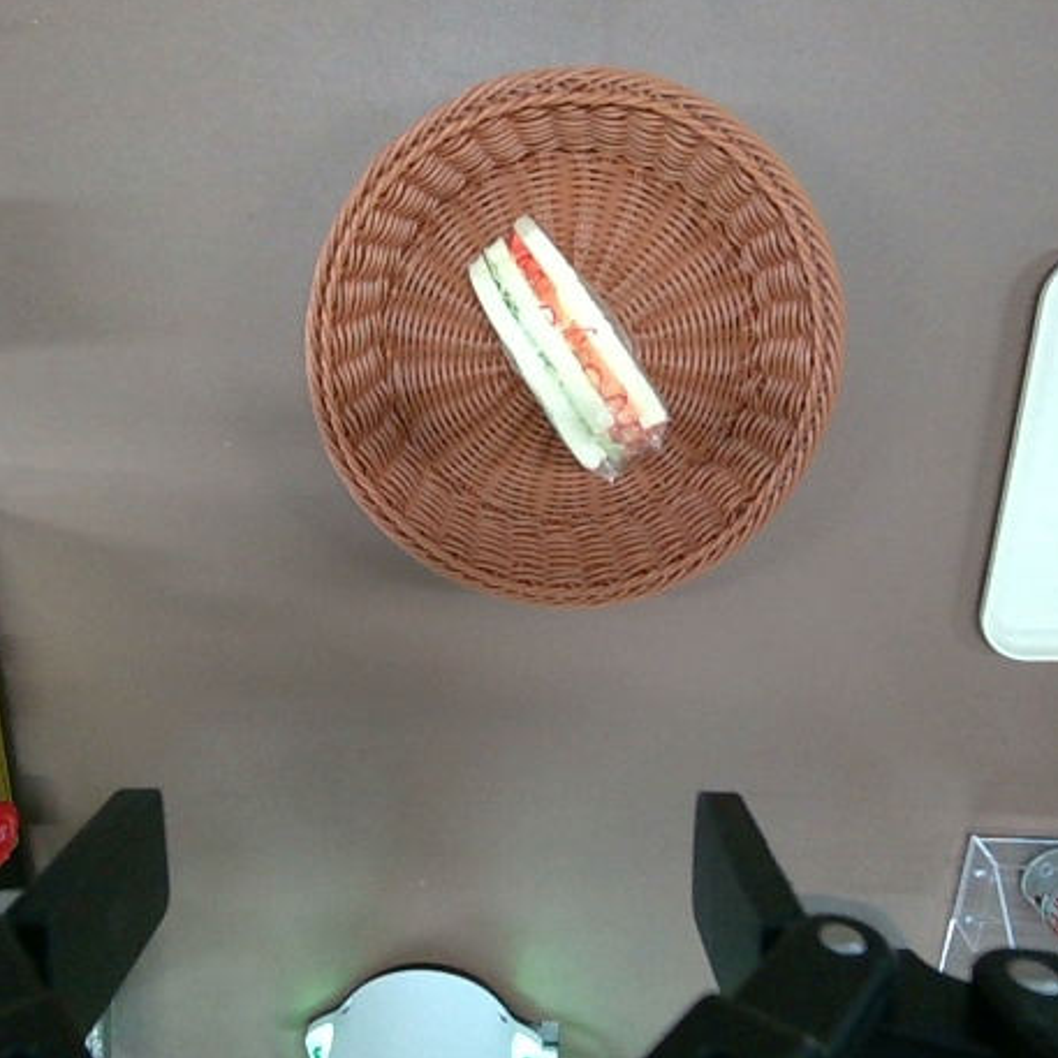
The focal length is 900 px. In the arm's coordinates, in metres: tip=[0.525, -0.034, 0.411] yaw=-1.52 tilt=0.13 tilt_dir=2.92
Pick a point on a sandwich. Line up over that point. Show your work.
Sandwich: pixel (568, 348)
Where the gripper would land: (503, 412)
Error right in the picture ≈ 0.035 m
Error up in the picture ≈ 0.047 m
Picture right, in the arm's axes = (cos(yaw), sin(yaw)) = (cos(-1.52), sin(-1.52)) = (0.051, -0.999)
Picture up, in the arm's axes = (-sin(yaw), cos(yaw)) = (0.999, 0.051)
Move = error right · picture right + error up · picture up = 0.035 · (0.051, -0.999) + 0.047 · (0.999, 0.051) = (0.049, -0.033) m
Target = tip + move = (0.525, -0.034) + (0.049, -0.033) = (0.574, -0.067) m
Length of the move = √(0.049² + (-0.033)²) = 0.059 m
Lined up already (within 0.02 m)? 0.059 ≥ 0.02, so no
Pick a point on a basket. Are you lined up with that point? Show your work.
Basket: pixel (427, 228)
Where the gripper would land: (503, 412)
Error right in the picture ≈ -0.043 m
Error up in the picture ≈ 0.107 m
Picture right, in the arm's axes = (cos(yaw), sin(yaw)) = (cos(-1.52), sin(-1.52)) = (0.051, -0.999)
Picture up, in the arm's axes = (-sin(yaw), cos(yaw)) = (0.999, 0.051)
Move = error right · picture right + error up · picture up = -0.043 · (0.051, -0.999) + 0.107 · (0.999, 0.051) = (0.105, 0.048) m
Target = tip + move = (0.525, -0.034) + (0.105, 0.048) = (0.630, 0.014) m
Length of the move = √(0.105² + 0.048²) = 0.115 m
Lined up (within 0.02 m)? 0.115 ≥ 0.02, so no
